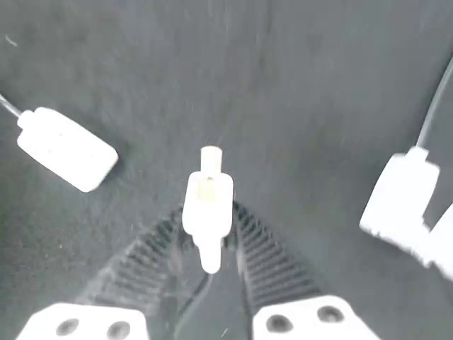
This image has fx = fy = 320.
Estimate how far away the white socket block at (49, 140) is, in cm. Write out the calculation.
Real size ≈ 3.0 cm
Endpoints: (36, 160), (66, 117)
Size in the image = √((66 - 36)² + (160 - 117)²) = 52 px
Distance = focal length × real size / size in the image = 320 × 3.0 / 52 = 18.5 cm
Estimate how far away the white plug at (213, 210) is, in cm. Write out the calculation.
Real size ≈ 1.7 cm
Endpoints: (183, 207), (232, 212)
Size in the image = √((232 - 183)² + (212 - 207)²) = 49 px
Distance = focal length × real size / size in the image = 320 × 1.7 / 49 = 11.1 cm
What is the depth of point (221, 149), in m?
0.214
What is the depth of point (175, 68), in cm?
20.5
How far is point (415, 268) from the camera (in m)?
0.242
